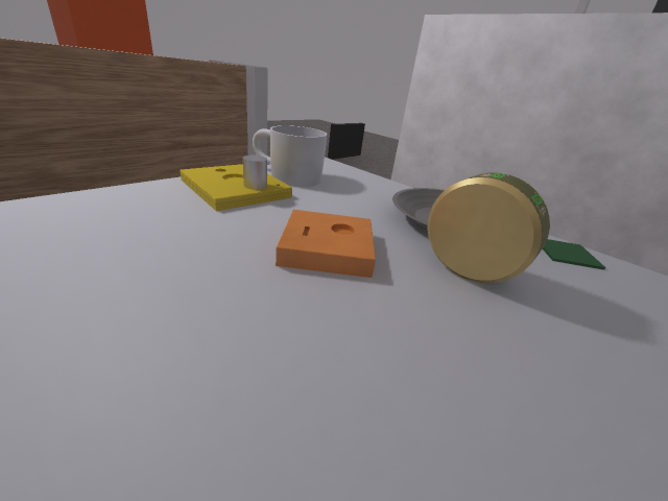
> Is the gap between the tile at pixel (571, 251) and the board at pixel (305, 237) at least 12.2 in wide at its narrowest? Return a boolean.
False
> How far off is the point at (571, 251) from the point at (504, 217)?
6.6 in.
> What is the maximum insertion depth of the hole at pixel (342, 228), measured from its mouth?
0.2 in.
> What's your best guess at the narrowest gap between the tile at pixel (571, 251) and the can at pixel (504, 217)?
3.2 in.
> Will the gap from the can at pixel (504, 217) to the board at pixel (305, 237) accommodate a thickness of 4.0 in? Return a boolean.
False
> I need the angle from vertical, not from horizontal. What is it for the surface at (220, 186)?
89°.
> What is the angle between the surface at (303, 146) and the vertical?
1°.
